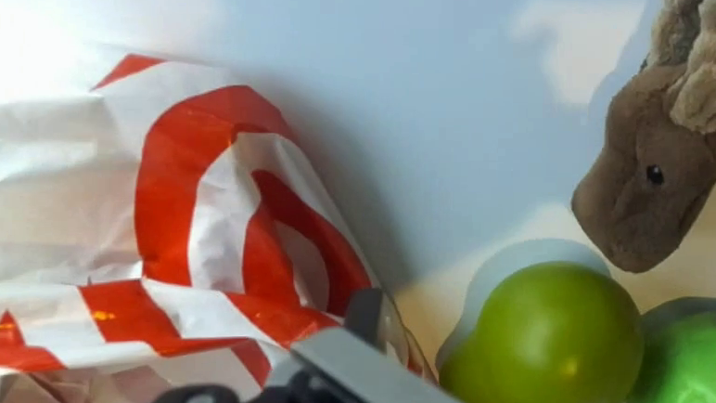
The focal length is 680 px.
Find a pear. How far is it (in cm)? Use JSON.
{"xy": [543, 366], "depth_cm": 24.1}
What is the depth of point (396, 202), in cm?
27.0
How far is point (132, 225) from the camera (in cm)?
25.1
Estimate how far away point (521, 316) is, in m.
0.248
